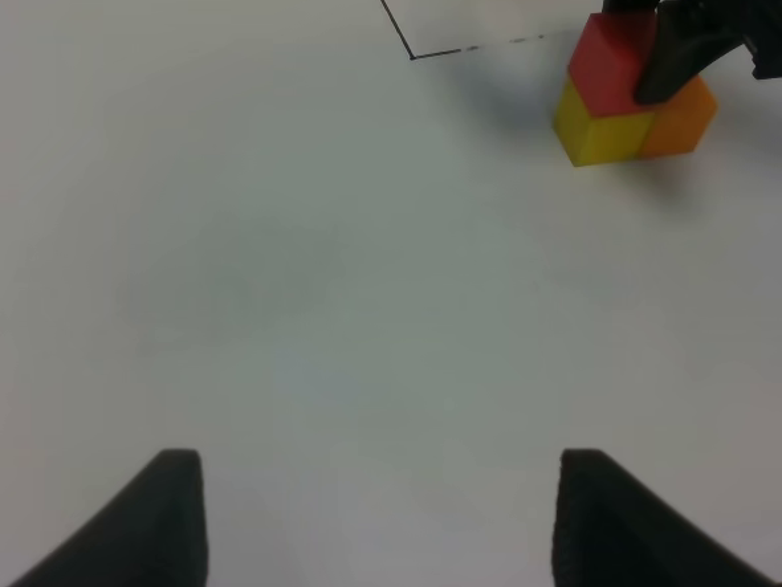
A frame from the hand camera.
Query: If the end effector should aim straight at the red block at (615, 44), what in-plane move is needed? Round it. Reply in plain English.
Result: The move is 13 centimeters to the right and 2 centimeters up.
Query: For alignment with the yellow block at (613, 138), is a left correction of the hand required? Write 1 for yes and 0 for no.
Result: 0
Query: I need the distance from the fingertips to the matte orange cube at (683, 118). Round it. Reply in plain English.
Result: The fingertips are 40 centimeters from the matte orange cube at (683, 118).
